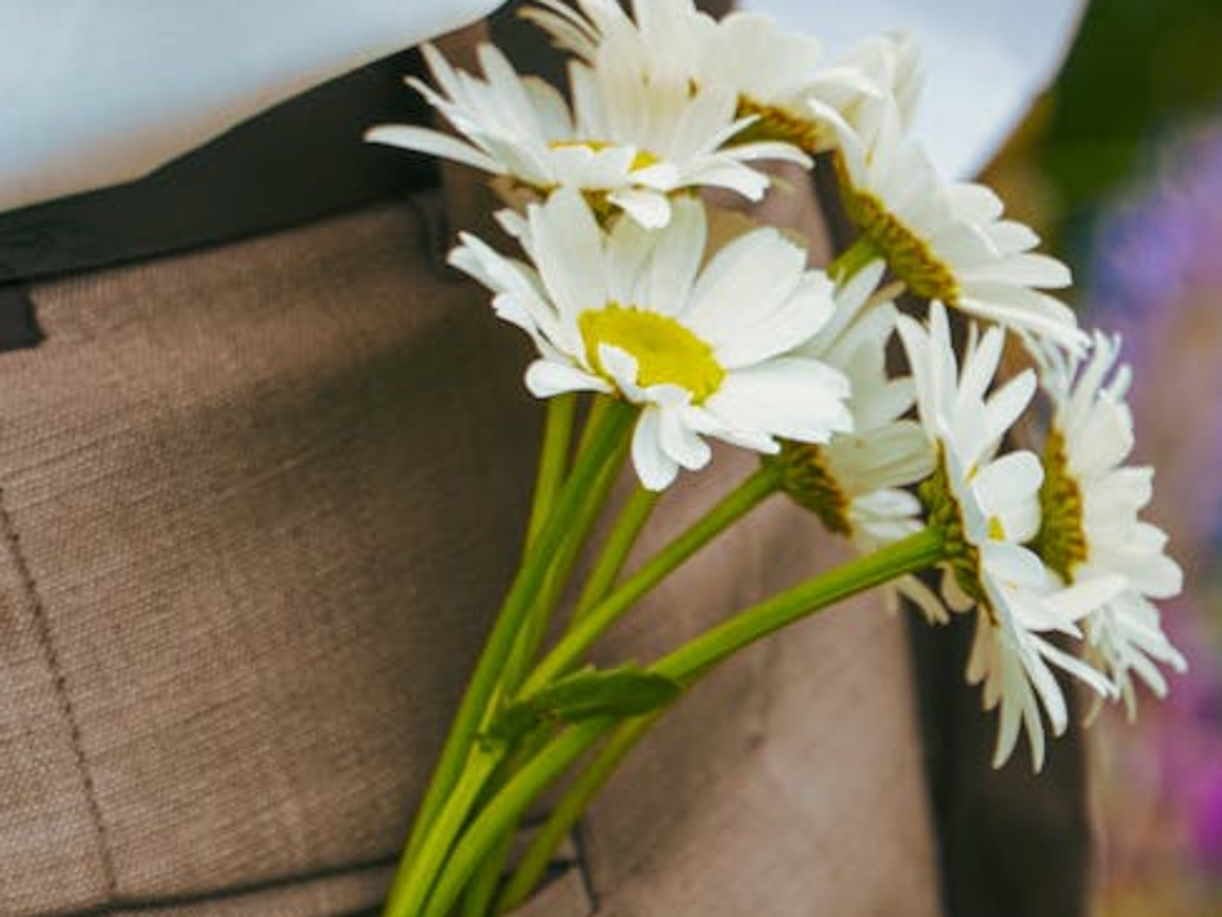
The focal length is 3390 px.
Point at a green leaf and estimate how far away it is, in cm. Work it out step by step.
Pixel: (584, 700)
Opposite edges: (482, 737), (674, 680)
Size in the image = √((674 - 482)² + (737 - 680)²) = 200 px
True size ≈ 3.2 cm
Distance = focal length · true size / size in the image = 3390 · 3.2 / 200 = 54.2 cm
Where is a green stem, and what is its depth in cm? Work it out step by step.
Pixel: (514, 612)
Opposite edges: (399, 878), (619, 402)
Size in the image = √((619 - 399)² + (878 - 402)²) = 524 px
True size ≈ 8.6 cm
Distance = focal length · true size / size in the image = 3390 · 8.6 / 524 = 55.6 cm
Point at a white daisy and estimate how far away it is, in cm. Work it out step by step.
Pixel: (995, 534)
Opposite edges: (940, 304), (1040, 765)
Size in the image = √((1040 - 940)² + (765 - 304)²) = 472 px
True size ≈ 7.6 cm
Distance = focal length · true size / size in the image = 3390 · 7.6 / 472 = 54.6 cm
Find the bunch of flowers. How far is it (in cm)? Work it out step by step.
Pixel: (770, 389)
Opposite edges: (544, 870), (754, 13)
Size in the image = √((754 - 544)² + (870 - 13)²) = 882 px
True size ≈ 14.6 cm
Distance = focal length · true size / size in the image = 3390 · 14.6 / 882 = 56.1 cm
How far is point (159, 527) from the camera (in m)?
0.585
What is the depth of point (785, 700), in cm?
70.2
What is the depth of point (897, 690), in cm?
73.9
